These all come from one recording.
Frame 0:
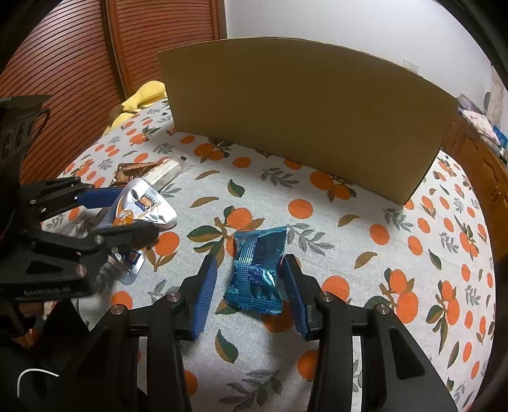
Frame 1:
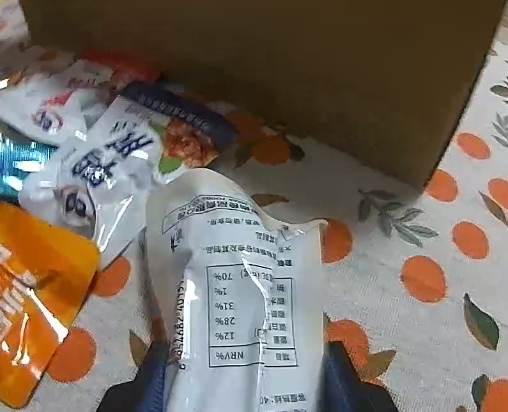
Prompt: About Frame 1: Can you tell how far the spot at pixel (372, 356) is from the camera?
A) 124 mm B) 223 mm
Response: A

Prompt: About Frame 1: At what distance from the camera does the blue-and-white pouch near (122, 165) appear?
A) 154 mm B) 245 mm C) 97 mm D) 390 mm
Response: A

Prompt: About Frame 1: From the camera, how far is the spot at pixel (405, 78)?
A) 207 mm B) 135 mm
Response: B

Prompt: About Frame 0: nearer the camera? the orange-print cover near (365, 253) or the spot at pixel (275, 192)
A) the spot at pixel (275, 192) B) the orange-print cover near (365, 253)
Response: B

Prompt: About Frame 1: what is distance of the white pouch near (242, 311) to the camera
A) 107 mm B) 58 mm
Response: A

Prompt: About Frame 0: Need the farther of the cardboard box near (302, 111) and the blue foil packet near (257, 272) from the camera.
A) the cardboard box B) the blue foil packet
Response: A

